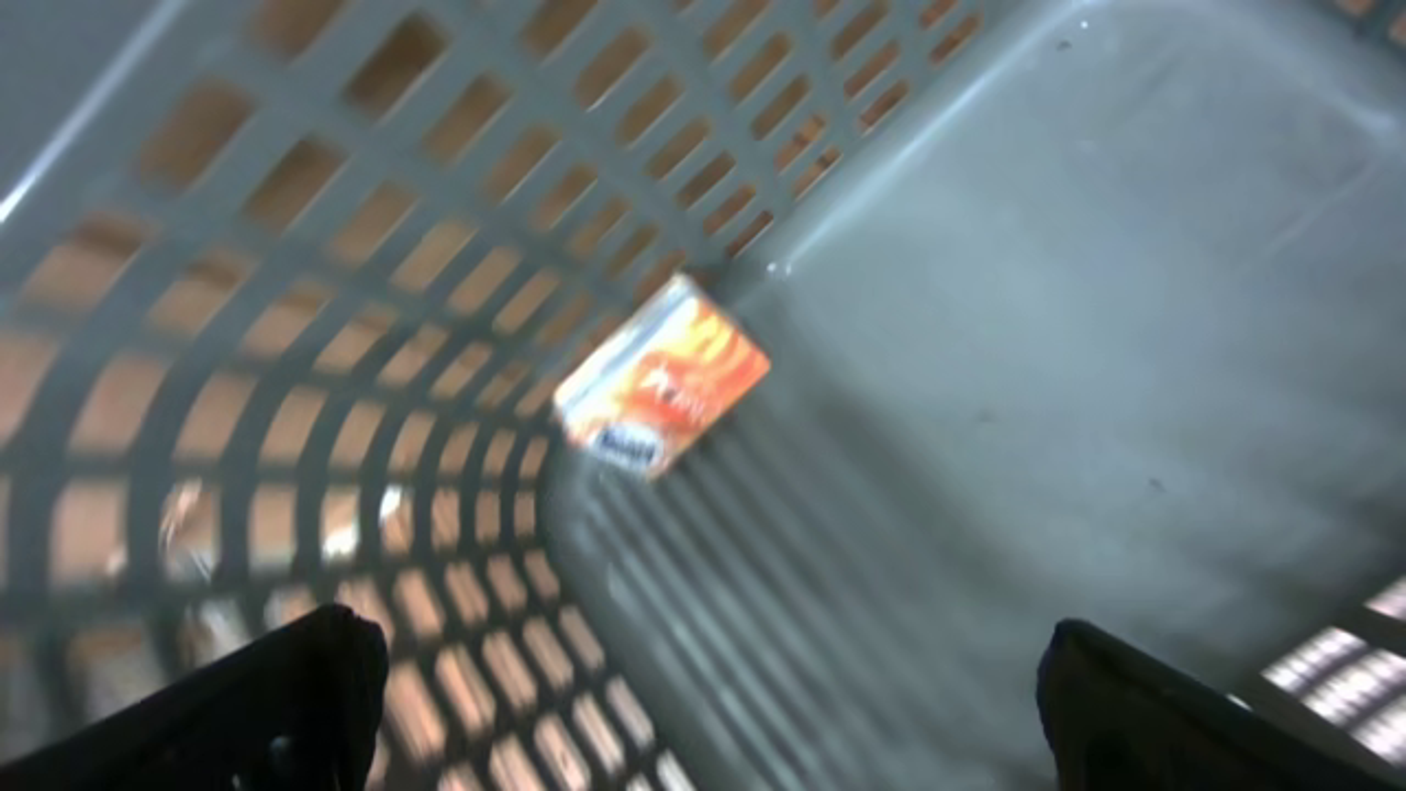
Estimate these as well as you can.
Planning a pinch grasp on the small orange packet: how wide is it? A rough figure will do. Say it as you would aloud. Answer: eight centimetres
